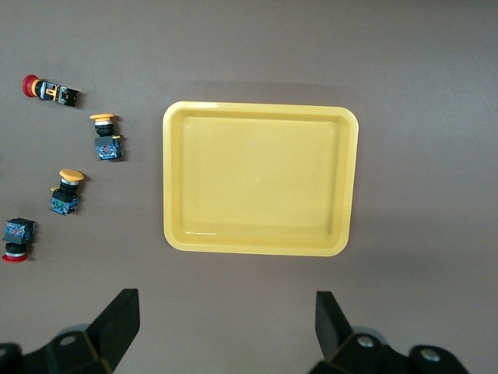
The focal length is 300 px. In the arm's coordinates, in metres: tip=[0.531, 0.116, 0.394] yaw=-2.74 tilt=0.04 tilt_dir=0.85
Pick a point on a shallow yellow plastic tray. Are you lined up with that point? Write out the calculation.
Shallow yellow plastic tray: pixel (260, 174)
Where the gripper would land: (250, 192)
Error right in the image ~ 0.019 m
Error up in the image ~ 0.032 m
Image right, in the arm's axes = (cos(yaw), sin(yaw)) = (cos(-2.74), sin(-2.74)) = (-0.920, -0.391)
Image up, in the arm's axes = (-sin(yaw), cos(yaw)) = (0.391, -0.920)
Move = error right * image right + error up * image up = 0.019 * (-0.920, -0.391) + 0.032 * (0.391, -0.920) = (-0.005, -0.037) m
Target = tip + move = (0.531, 0.116) + (-0.005, -0.037) = (0.526, 0.079) m
Distance to move = sqrt((-0.005)**2 + (-0.037)**2) = 0.037 m
Lined up (within 0.02 m)? 0.037 >= 0.02, so no
